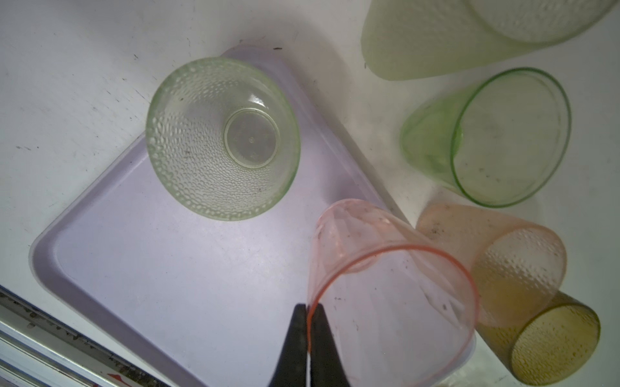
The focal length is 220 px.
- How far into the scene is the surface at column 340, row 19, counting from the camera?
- 0.17 m.
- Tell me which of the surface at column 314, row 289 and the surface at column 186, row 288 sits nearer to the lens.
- It's the surface at column 314, row 289.
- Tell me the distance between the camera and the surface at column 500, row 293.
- Close to 0.17 m.
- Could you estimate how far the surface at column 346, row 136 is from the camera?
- Somewhere near 0.19 m.
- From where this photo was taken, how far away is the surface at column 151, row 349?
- The depth is 0.22 m.
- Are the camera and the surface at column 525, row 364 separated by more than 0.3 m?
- nope
